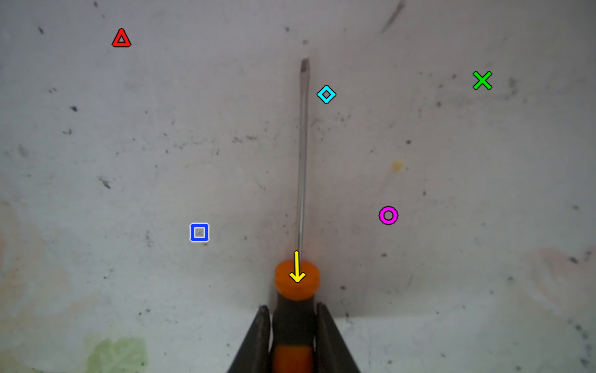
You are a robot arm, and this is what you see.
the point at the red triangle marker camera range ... 3.3 inches
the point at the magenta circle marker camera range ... 3.5 inches
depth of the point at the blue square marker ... 3.8 inches
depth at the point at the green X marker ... 3.0 inches
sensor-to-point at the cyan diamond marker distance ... 3.2 inches
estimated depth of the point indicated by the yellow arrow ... 3.4 inches
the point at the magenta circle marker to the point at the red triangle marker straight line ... 5.0 inches
